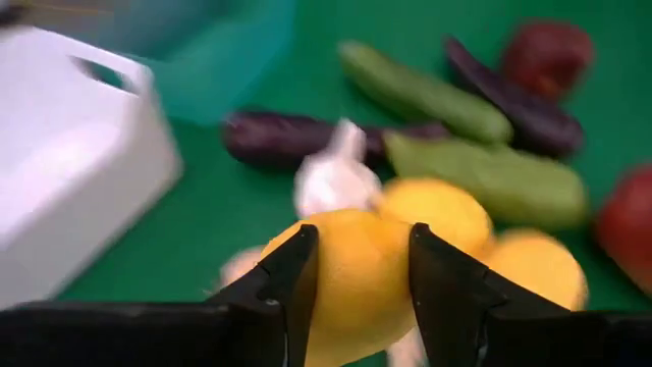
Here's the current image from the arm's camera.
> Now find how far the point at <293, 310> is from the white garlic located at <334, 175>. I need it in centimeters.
13.6 cm
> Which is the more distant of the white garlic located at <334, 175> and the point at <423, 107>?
the point at <423, 107>
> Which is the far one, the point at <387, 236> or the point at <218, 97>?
the point at <218, 97>
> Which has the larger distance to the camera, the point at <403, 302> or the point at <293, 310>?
the point at <403, 302>
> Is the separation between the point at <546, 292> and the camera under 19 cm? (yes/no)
yes
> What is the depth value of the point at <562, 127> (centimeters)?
23.3 cm
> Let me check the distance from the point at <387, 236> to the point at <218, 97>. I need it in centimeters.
24.4 cm
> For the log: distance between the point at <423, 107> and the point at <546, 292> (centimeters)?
15.8 cm
